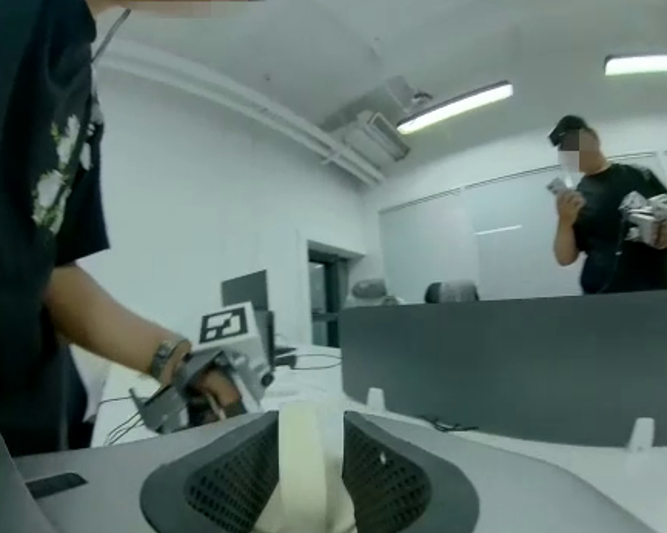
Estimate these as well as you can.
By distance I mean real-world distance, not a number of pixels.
Query: How far is the spot at 273,151 away from the spot at 412,301?
Result: About 2.3 m.
Query: How far is the spot at 302,196 from me, looking through this camera?
Result: About 2.4 m.
Query: Does the spot at 237,157 sit beyond the 4 m mark from the camera?
Result: Nope.
Query: i need the depth for the spot at 412,301
Result: About 2.8 m.
Query: Let me know the depth of the spot at 114,241.
Result: About 1.2 m.
Query: What depth does the camera see the spot at 273,151 at?
Result: About 2.2 m.
Query: What is the distance between the spot at 256,103 and the spot at 114,241, measured point to point?
Result: About 1.6 m.
